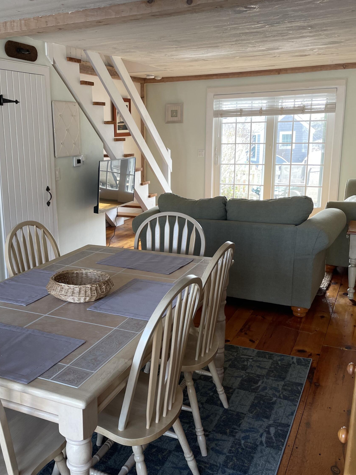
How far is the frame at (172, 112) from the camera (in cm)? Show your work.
Endpoints: (174, 103), (174, 123)
Real size ≈ 32.5 cm
Size in the image = 123 - 103 = 20 px
Focal length ≈ 480 px
Distance from the camera = focal length * real size / size in the image = 480 * 32.5 / 20 = 780.0 cm
